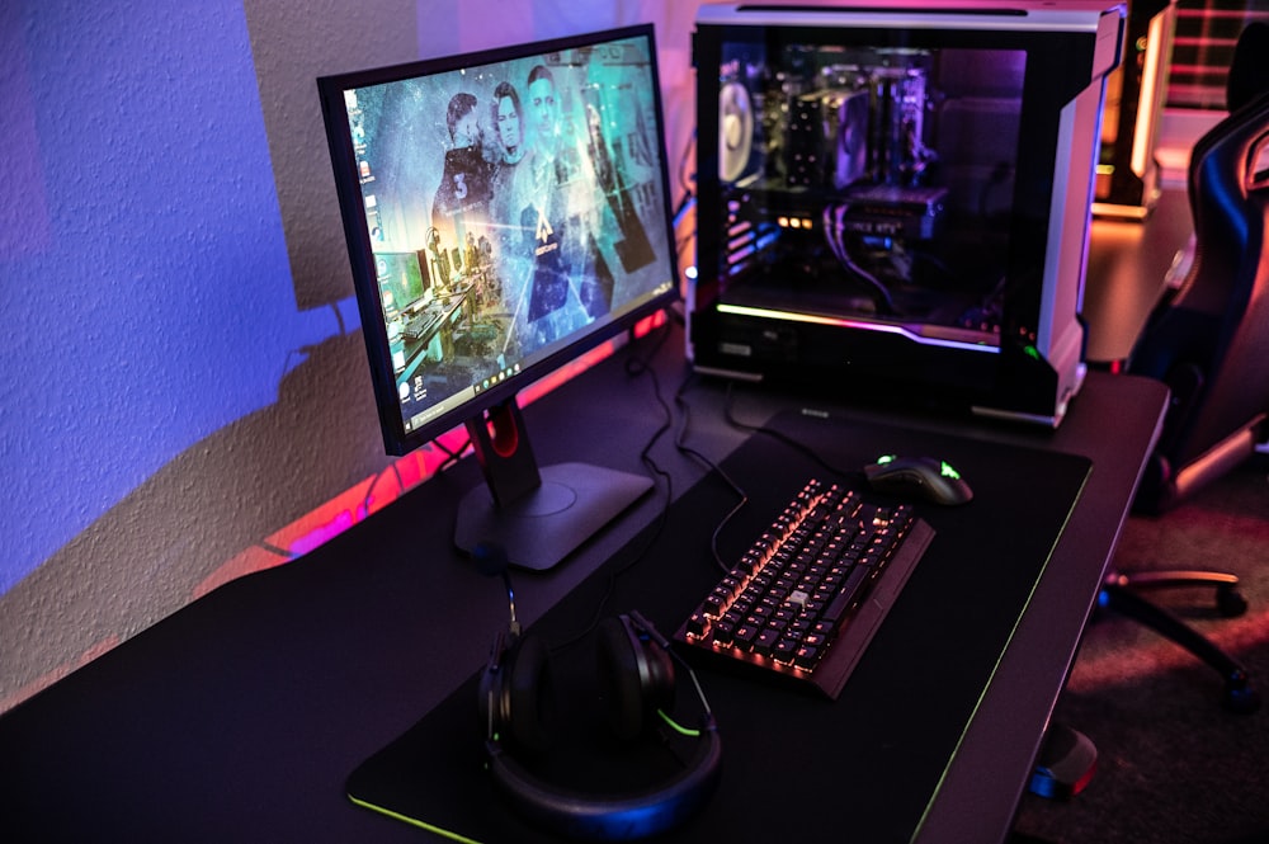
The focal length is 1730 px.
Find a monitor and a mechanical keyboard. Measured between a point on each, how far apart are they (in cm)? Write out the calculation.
Monitor: pixel (504, 254), depth: about 165.2 cm
Mechanical keyboard: pixel (810, 588), depth: about 156.4 cm
Difference in the image plane: about 42.1 cm
Depth difference = 165.2 - 156.4 = 8.8 cm
Straight-line distance = sqrt(difference in the image plane^2 + depth difference^2) = sqrt(42.1^2 + 8.8^2) = 43.0 cm
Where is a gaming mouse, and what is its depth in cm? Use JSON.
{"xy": [919, 479], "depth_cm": 175.2}
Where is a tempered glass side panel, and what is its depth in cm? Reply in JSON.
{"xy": [880, 175], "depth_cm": 207.8}
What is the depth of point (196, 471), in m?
1.653
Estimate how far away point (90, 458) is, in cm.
156.4
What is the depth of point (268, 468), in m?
1.726
